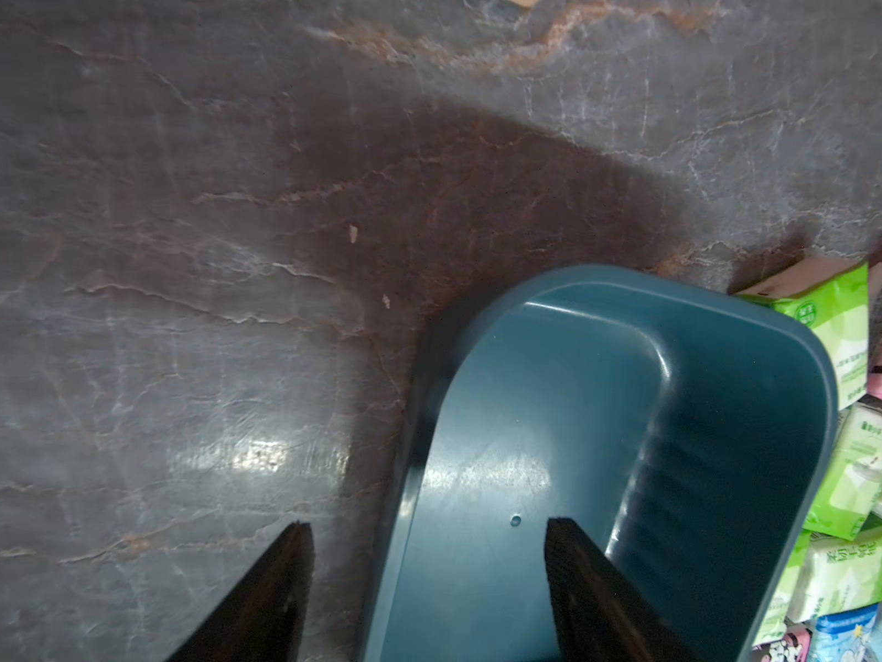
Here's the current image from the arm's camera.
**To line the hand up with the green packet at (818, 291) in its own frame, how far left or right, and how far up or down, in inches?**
7.2 in right and 0.9 in up

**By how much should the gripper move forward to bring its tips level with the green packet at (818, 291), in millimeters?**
100 mm

